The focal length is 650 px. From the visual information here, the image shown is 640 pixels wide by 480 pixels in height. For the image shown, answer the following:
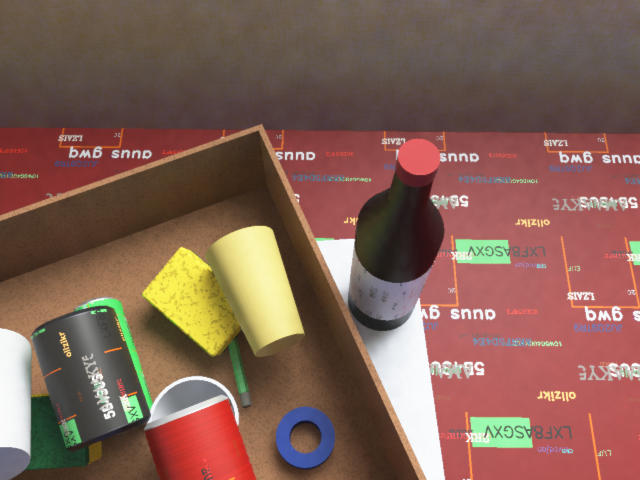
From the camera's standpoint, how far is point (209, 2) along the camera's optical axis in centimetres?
80.7

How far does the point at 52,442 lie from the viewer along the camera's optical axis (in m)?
0.602

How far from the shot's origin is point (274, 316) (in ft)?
1.993

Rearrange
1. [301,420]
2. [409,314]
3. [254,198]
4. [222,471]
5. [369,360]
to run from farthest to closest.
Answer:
[254,198] > [409,314] > [301,420] > [369,360] > [222,471]

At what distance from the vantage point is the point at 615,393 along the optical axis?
27.14 inches

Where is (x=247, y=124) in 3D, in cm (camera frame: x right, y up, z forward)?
(-11.7, 18.6, 104.7)

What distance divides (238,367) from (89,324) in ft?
0.597

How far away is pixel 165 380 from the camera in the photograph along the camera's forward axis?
690mm

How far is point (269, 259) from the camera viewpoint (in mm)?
630

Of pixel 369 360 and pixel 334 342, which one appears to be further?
pixel 334 342

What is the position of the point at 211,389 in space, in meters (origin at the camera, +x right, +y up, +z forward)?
(-0.105, -0.145, 0.630)

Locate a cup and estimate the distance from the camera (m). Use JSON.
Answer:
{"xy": [257, 288], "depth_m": 0.614}

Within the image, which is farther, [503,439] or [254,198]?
[254,198]

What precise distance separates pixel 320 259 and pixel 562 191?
34.8 cm

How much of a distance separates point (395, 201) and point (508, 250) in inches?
12.13

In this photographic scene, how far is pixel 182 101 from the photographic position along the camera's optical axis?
993mm

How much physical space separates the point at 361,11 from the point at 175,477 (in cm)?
58.9

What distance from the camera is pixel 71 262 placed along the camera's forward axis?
2.447 ft
